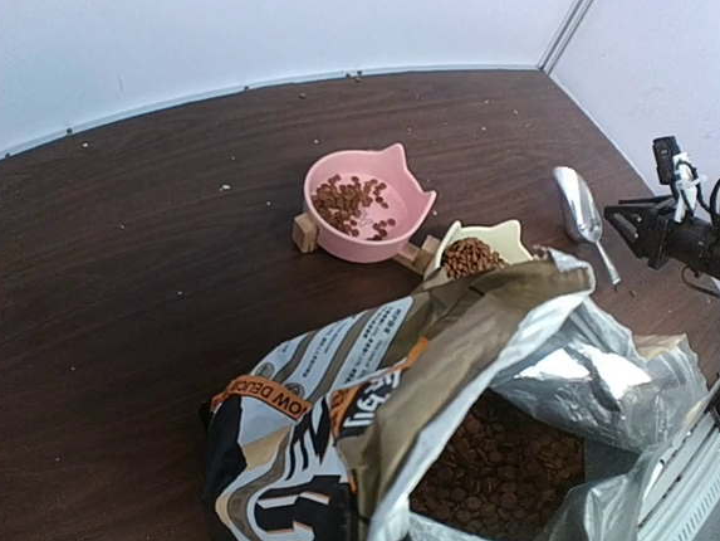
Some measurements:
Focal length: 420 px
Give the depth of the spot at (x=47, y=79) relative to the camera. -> About 406 mm.
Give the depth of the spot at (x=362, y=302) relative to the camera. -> About 428 mm.
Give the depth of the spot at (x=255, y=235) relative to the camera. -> About 441 mm.
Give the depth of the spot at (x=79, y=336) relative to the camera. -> About 341 mm.
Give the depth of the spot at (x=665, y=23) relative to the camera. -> About 581 mm.
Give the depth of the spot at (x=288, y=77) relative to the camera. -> About 607 mm.
